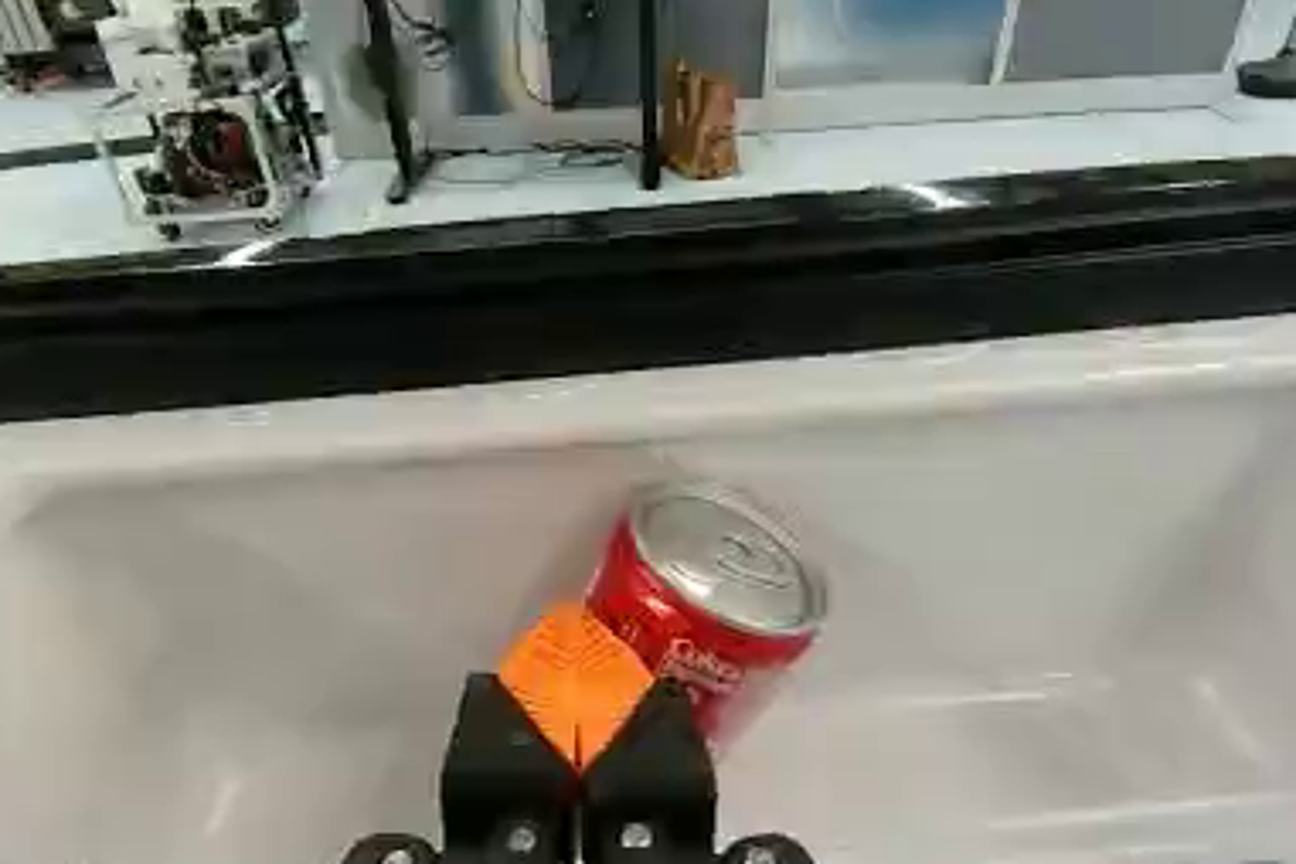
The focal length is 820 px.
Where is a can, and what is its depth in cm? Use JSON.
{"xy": [709, 590], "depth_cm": 18.2}
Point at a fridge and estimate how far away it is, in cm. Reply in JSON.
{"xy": [1171, 471], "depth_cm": 19.9}
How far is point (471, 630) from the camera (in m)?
0.234
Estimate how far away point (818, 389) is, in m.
0.170
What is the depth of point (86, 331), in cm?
17.5
